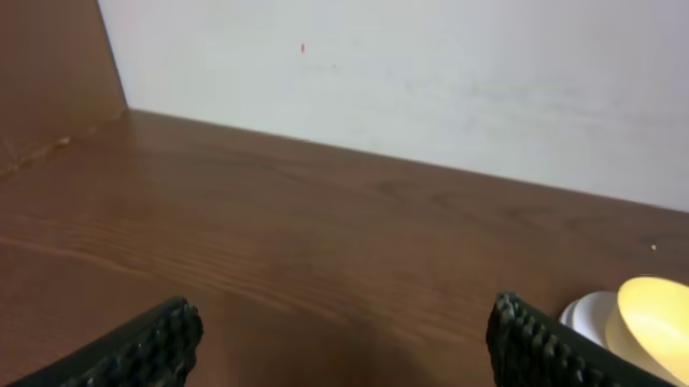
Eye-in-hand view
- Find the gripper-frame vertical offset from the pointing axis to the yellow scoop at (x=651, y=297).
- 0.160 metres down.
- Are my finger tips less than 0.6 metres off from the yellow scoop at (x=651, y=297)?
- Yes.
